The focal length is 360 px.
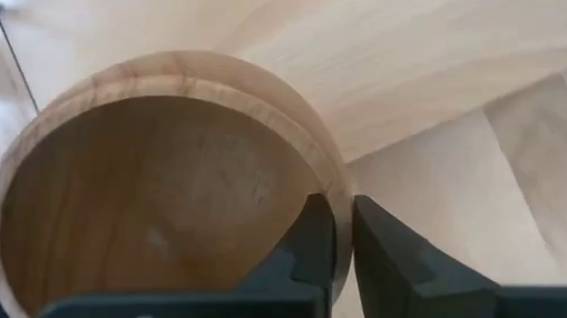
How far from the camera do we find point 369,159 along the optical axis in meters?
0.245

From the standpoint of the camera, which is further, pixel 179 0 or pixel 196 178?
pixel 179 0

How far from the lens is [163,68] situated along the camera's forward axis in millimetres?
93

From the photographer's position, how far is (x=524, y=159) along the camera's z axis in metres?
0.220

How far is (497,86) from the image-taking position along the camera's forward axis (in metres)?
0.183

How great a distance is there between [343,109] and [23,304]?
0.162 metres

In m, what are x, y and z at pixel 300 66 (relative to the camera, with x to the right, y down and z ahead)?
(0.010, -0.054, 0.212)

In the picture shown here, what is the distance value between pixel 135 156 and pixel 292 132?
7.7 cm

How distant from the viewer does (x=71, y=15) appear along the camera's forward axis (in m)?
0.251

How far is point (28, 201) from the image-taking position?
0.116m

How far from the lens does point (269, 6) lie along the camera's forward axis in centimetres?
21.5

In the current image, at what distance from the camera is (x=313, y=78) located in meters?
0.211

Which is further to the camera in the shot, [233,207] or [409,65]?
[409,65]

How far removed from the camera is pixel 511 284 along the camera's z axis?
0.229 meters

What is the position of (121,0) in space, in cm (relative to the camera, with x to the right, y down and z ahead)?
(-10.4, -10.3, 24.0)

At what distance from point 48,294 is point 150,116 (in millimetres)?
66

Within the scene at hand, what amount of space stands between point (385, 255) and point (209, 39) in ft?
0.629

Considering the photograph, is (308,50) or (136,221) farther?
(308,50)

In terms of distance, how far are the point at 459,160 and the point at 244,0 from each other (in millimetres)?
167

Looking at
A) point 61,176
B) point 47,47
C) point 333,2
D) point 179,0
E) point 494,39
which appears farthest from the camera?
point 47,47

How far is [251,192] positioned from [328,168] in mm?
64

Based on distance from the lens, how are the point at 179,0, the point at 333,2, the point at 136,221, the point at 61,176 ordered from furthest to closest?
the point at 179,0
the point at 333,2
the point at 136,221
the point at 61,176

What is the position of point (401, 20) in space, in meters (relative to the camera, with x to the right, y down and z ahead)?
(0.064, -0.075, 0.194)
